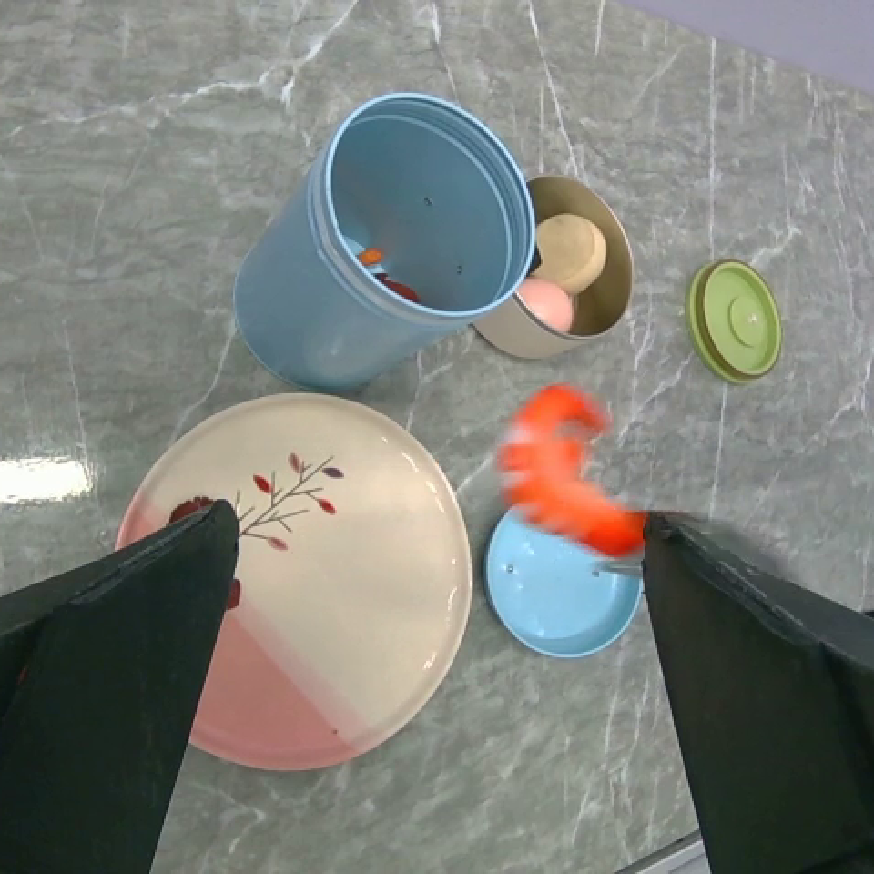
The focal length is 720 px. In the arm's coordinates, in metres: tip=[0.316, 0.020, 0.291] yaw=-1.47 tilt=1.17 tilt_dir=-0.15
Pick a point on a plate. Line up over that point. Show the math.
Plate: at (352, 590)
Spot straight below the gripper: (194, 568)
Error right in the picture ≈ 0.089 m
Error up in the picture ≈ -0.010 m
Picture right, in the arm's axes = (cos(yaw), sin(yaw)) = (cos(-1.47), sin(-1.47)) = (0.101, -0.995)
Picture up, in the arm's axes = (-sin(yaw), cos(yaw)) = (0.995, 0.101)
Move = error right · picture right + error up · picture up = 0.089 · (0.101, -0.995) + (-0.010) · (0.995, 0.101) = (-0.001, -0.090) m
New position = tip + move = (0.316, 0.020) + (-0.001, -0.090) = (0.315, -0.070) m
Distance to move = √((-0.001)² + (-0.090)²) = 0.090 m
Lined up before the move (within 0.02 m)? 0.090 ≥ 0.02, so no
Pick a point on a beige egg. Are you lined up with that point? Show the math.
Beige egg: at (570, 244)
Spot straight below the gripper: (194, 568)
Error right in the picture ≈ 0.221 m
Error up in the picture ≈ 0.229 m
Picture right, in the arm's axes = (cos(yaw), sin(yaw)) = (cos(-1.47), sin(-1.47)) = (0.101, -0.995)
Picture up, in the arm's axes = (-sin(yaw), cos(yaw)) = (0.995, 0.101)
Move = error right · picture right + error up · picture up = 0.221 · (0.101, -0.995) + 0.229 · (0.995, 0.101) = (0.250, -0.197) m
New position = tip + move = (0.316, 0.020) + (0.250, -0.197) = (0.566, -0.177) m
Distance to move = √(0.250² + (-0.197)²) = 0.318 m
Lined up (within 0.02 m)? 0.318 ≥ 0.02, so no
